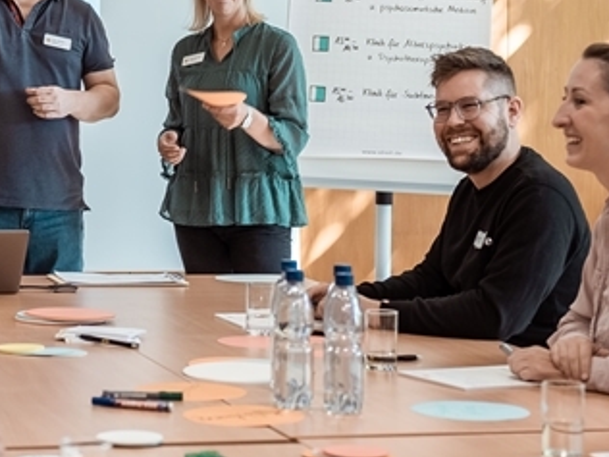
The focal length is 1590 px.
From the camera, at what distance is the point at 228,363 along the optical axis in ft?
10.4

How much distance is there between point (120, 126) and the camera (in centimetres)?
672

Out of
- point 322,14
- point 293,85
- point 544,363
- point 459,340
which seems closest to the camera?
point 544,363

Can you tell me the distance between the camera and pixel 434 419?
106 inches

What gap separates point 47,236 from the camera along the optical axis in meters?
5.19

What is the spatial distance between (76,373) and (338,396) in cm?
58

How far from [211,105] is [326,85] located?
193 centimetres

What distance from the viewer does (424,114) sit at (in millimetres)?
6938

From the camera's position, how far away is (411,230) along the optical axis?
736cm

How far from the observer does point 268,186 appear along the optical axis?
5.25 m

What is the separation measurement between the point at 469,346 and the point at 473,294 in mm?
141

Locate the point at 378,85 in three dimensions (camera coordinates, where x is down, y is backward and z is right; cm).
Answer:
(-62, -693, 32)

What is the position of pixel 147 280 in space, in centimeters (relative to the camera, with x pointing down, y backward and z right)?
(15, -455, -45)

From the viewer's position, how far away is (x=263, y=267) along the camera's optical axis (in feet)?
17.2

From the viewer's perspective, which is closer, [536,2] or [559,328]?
[559,328]

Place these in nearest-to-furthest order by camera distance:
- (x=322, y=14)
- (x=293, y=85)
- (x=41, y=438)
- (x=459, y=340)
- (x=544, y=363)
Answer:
(x=41, y=438)
(x=544, y=363)
(x=459, y=340)
(x=293, y=85)
(x=322, y=14)

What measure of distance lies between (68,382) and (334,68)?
4184 millimetres

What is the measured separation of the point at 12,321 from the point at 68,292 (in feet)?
2.10

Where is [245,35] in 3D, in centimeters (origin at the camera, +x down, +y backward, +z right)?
(-64, -533, -20)

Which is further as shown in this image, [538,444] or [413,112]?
[413,112]

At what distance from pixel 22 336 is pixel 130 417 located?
900 mm

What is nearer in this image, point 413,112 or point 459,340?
point 459,340

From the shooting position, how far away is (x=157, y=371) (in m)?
3.07
